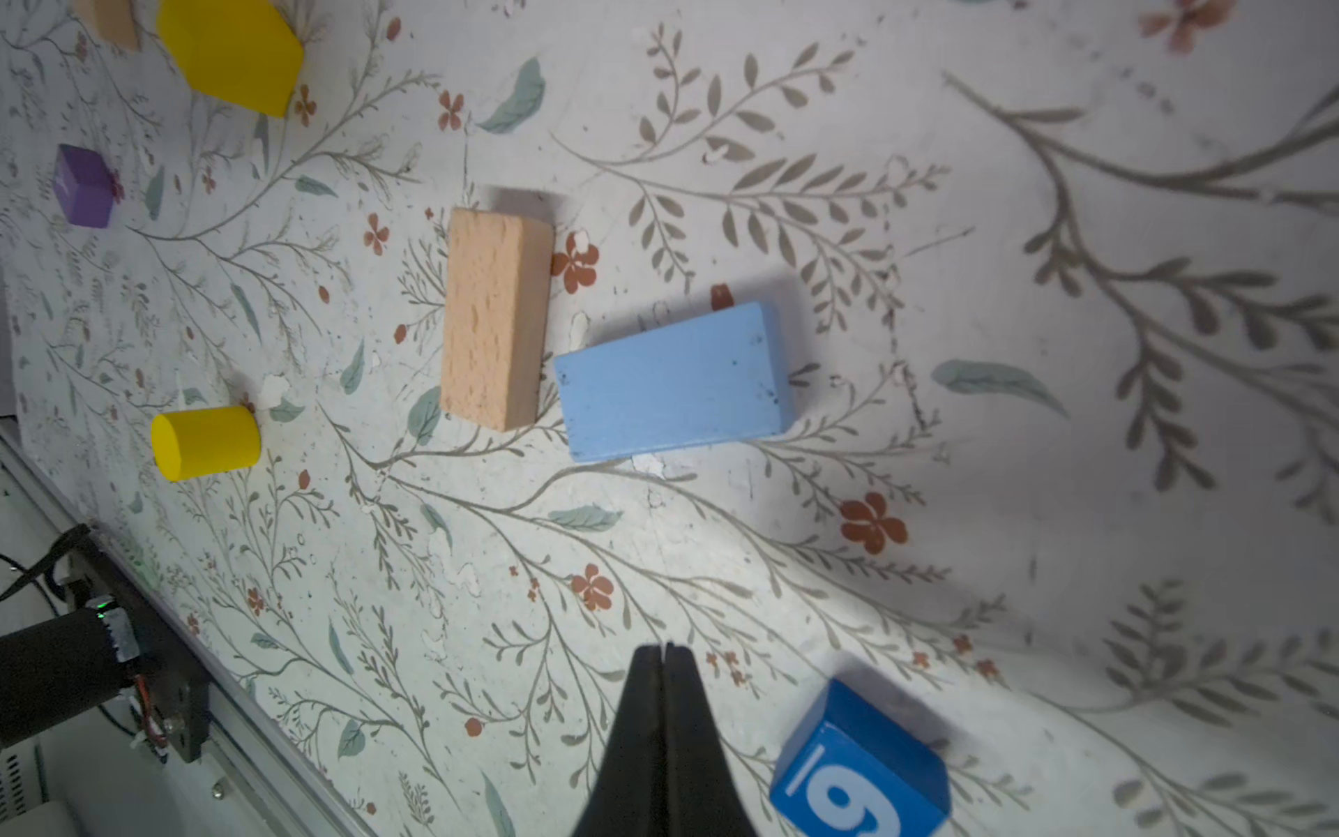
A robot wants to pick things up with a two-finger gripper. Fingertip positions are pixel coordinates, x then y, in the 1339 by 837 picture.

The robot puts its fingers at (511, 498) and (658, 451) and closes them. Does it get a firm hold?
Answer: No

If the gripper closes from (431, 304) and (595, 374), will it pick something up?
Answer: No

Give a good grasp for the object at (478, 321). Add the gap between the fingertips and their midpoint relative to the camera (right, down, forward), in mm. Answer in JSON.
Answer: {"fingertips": [[489, 433], [524, 194]], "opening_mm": 73, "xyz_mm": [-51, -26, 150]}

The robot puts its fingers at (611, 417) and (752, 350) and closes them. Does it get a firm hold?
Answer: No

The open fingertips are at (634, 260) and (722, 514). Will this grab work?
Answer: Yes

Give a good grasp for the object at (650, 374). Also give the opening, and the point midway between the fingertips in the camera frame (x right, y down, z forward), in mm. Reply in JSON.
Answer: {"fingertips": [[658, 287], [695, 485]], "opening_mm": 51, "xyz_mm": [3, -5, 126]}

